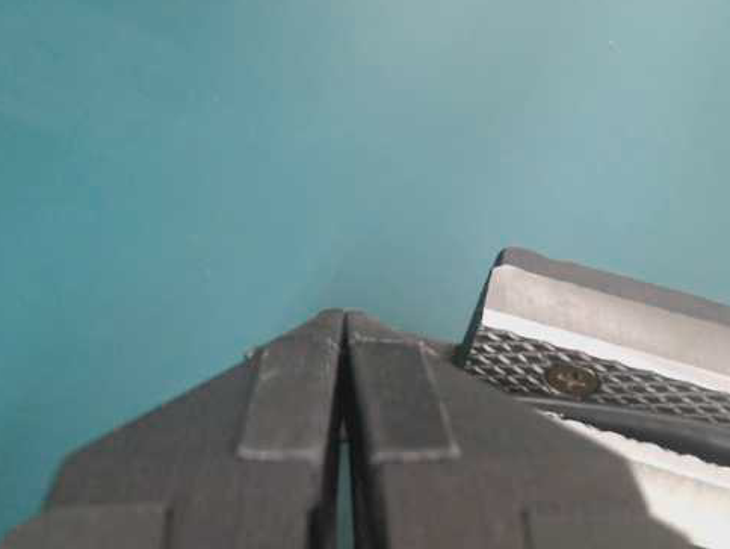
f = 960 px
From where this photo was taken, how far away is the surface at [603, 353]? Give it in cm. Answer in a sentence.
The camera is 14.0 centimetres from the surface at [603, 353].

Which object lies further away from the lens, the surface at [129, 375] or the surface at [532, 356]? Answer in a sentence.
It would be the surface at [129, 375].

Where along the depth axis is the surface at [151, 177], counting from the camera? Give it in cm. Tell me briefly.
Roughly 26.1 centimetres from the viewpoint.

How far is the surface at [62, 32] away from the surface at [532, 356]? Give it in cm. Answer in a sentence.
That's roughly 20.0 centimetres.

